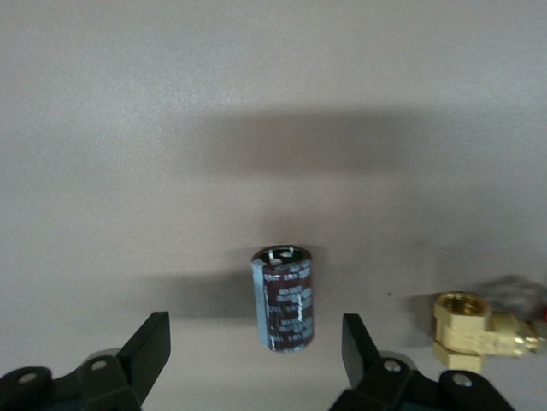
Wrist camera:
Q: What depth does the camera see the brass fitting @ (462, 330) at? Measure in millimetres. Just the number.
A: 167
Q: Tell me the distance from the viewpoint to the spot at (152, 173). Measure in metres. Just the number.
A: 0.171
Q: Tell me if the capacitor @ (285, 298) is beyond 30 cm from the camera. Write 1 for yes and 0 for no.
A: 0
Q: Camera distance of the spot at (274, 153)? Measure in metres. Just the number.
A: 0.168
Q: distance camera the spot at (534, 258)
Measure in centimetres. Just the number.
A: 18.0
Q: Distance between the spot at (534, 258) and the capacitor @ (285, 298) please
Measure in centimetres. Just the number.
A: 14.0
